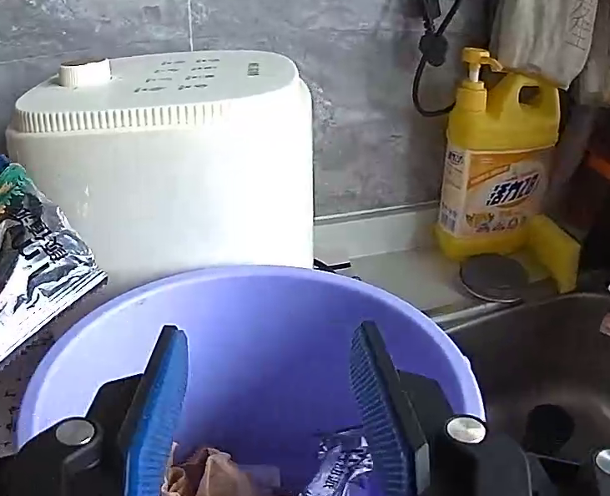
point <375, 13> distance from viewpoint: 48.8 cm
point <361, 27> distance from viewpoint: 49.2 cm
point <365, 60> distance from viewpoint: 51.1 cm
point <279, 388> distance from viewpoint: 31.0 cm
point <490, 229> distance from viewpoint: 56.8 cm
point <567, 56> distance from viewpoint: 48.1 cm
